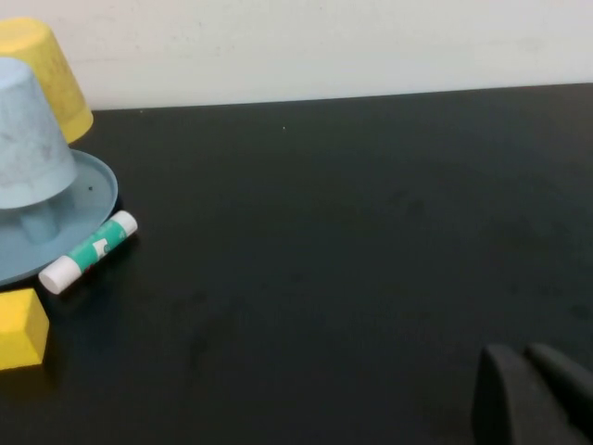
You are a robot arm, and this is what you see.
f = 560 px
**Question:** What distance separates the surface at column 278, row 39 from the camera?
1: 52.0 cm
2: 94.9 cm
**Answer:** 1

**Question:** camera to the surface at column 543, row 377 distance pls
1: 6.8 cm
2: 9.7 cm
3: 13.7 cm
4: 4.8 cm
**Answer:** 2

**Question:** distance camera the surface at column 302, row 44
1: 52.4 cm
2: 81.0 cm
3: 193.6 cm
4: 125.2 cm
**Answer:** 1

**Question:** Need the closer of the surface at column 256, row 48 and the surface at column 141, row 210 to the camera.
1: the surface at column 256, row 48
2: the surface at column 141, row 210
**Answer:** 2

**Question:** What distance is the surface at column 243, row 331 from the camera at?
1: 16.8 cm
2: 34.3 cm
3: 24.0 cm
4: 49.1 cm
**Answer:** 2

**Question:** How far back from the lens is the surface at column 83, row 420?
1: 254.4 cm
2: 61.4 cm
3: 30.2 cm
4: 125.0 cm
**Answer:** 3

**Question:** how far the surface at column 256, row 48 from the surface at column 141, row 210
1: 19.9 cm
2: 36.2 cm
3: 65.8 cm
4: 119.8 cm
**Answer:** 1

